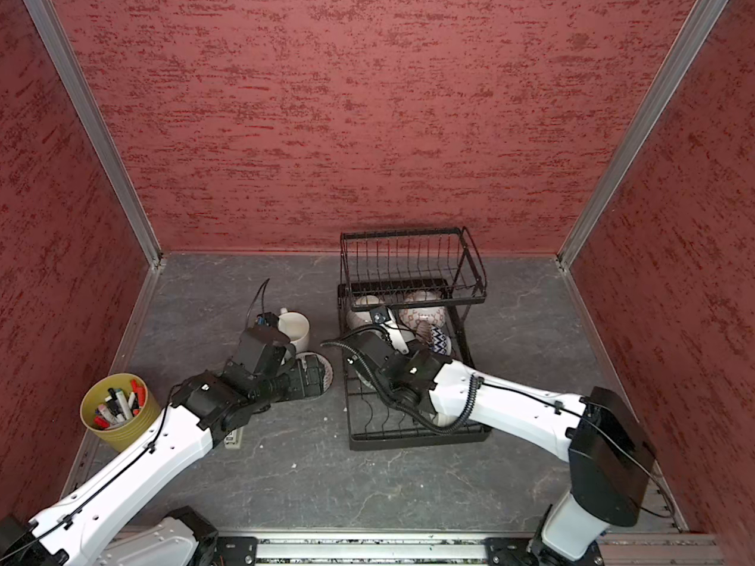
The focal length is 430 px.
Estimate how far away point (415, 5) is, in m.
0.780
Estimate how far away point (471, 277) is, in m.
0.892
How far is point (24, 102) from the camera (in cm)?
77.0
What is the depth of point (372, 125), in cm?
95.9
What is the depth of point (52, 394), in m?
0.841
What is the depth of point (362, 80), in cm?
88.4
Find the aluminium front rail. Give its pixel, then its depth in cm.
(630, 562), 76.6 cm
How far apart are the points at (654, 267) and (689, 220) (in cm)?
12.6
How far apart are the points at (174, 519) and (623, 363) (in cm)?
101.8
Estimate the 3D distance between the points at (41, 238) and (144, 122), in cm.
34.2
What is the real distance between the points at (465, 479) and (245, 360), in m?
0.536
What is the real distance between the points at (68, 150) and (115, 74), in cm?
18.6
